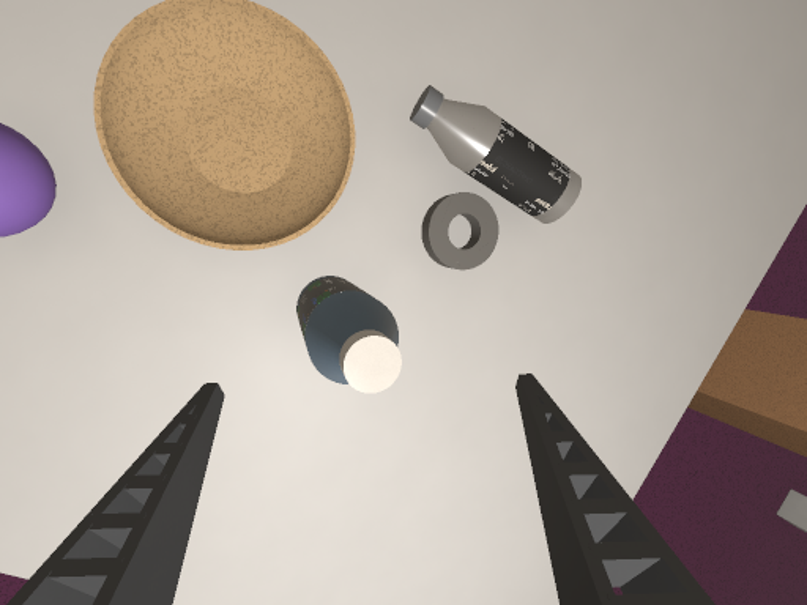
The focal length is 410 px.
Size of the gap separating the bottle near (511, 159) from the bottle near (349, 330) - 5.2 in
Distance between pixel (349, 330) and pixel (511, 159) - 8.2 in
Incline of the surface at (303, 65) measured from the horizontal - 48 deg
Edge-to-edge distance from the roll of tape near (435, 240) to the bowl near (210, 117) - 3.3 in
